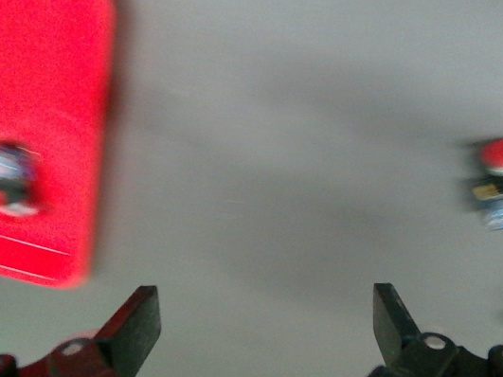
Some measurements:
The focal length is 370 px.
> If I flick the red tray near (x=42, y=80) sideways toward whichever left-or-right border of the image is farthest, does it go right or left?
1) right 2) left
1
> If the camera pans left, will the red tray near (x=42, y=80) drift toward the middle of the frame?
1) yes 2) no
1
